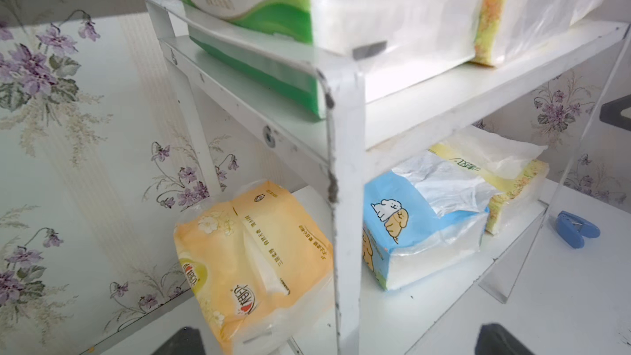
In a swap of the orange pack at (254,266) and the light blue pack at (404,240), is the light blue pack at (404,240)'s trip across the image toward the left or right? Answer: Left
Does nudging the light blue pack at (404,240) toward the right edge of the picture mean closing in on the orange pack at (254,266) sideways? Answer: No
